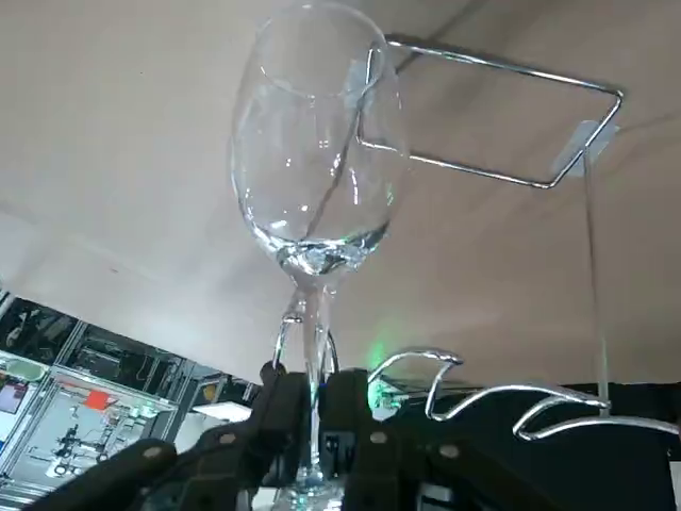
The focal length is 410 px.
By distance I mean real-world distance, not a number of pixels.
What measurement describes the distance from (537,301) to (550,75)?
0.39 m

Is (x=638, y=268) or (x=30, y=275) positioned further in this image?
(x=30, y=275)

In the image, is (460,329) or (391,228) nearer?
(391,228)

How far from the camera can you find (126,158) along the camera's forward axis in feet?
1.79

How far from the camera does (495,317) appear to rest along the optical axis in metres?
0.69

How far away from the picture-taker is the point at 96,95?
0.45 meters

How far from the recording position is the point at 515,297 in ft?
2.02

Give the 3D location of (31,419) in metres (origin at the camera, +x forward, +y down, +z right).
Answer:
(4.824, 1.892, -3.692)

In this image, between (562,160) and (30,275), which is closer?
(562,160)

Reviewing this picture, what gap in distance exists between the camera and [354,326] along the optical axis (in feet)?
2.90

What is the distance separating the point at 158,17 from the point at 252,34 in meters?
0.09

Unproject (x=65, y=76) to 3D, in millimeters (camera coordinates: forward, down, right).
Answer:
(439, -198, -299)

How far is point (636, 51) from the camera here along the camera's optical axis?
0.29 meters

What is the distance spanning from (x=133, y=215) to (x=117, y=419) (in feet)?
18.58

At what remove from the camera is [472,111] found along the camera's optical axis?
1.180ft

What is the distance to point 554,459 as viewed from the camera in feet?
3.67

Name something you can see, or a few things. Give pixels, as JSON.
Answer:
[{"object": "goblet", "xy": [314, 181]}]

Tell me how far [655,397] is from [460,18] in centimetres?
128.2
